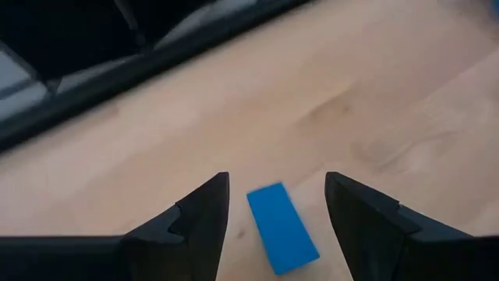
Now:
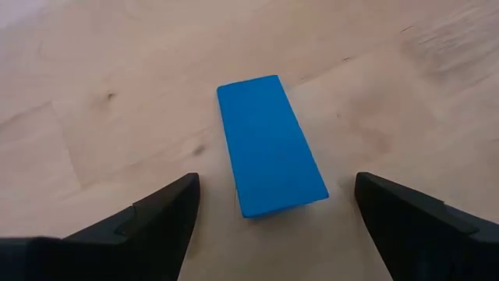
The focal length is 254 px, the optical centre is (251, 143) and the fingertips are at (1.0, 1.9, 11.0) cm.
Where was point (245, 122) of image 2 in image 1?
[267, 217]
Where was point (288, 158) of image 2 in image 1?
[294, 236]
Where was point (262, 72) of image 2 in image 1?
[272, 180]
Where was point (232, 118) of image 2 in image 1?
[259, 214]
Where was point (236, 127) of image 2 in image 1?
[263, 220]
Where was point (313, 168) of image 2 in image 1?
[308, 239]
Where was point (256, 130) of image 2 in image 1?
[274, 221]
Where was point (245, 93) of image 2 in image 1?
[264, 196]
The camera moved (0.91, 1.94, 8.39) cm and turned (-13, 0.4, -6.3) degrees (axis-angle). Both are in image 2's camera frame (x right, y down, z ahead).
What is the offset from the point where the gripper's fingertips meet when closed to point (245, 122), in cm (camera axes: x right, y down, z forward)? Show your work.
In image 1: (267, 217)
Lens distortion: small
Corrected for the turn = (267, 217) rotated by (13, -0.4, 6.3) degrees = (260, 159)
Disparity in y = 159 - 122 = 37 px
Pixels from centre = 159 - 143 = 16 px
Depth = (focal length * move down - pixels from centre * move ahead) / disparity = (254 * 1.94 - 16 * 8.39) / 37 = (492.76 - 134.24) / 37 = 358.52 / 37 = 9.7 cm
Right of the camera = (x - centre x) * depth / focal length = (245 - 251) * 9.7 / 254 = -0.2 cm
Down from the camera = (y - centre y) * depth / focal length = (122 - 143) * 9.7 / 254 = -0.8 cm
Offset = (right, down, depth) - fingertips = (-0.2, -0.8, 9.7) - (1.0, 1.9, 11.0) = (-1.2, -2.7, -1.3) cm
Is that point where the fingertips would close? no
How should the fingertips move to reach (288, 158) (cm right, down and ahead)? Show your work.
In image 1: (294, 236)
Lens distortion: small
Corrected for the turn = (294, 236) rotated by (13, -0.4, 6.3) degrees = (283, 178)
Disparity in y = 178 - 158 = 20 px
Pixels from centre = 178 - 143 = 35 px
Depth = (focal length * move down - pixels from centre * move ahead) / disparity = (254 * 1.94 - 35 * 8.39) / 20 = (492.76 - 293.65) / 20 = 199.11 / 20 = 10.0 cm
Right of the camera = (x - centre x) * depth / focal length = (288 - 251) * 10.0 / 254 = 1.5 cm
Down from the camera = (y - centre y) * depth / focal length = (158 - 143) * 10.0 / 254 = 0.6 cm
Offset = (right, down, depth) - fingertips = (1.5, 0.6, 10.0) - (1.0, 1.9, 11.0) = (0.5, -1.3, -1.0) cm
Is that point where the fingertips would close? maybe
